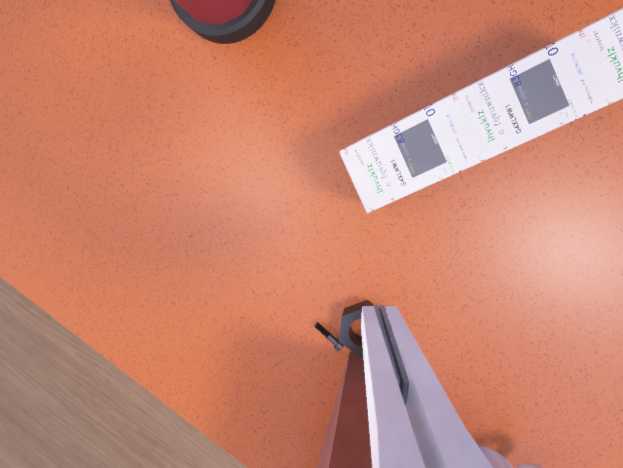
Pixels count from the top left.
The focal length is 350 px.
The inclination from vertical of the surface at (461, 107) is 90 degrees.
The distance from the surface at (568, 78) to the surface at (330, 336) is 24.1 centimetres.
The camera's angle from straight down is 13 degrees.
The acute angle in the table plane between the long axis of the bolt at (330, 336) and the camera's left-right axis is 40 degrees.
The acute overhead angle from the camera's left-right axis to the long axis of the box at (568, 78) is 25 degrees.
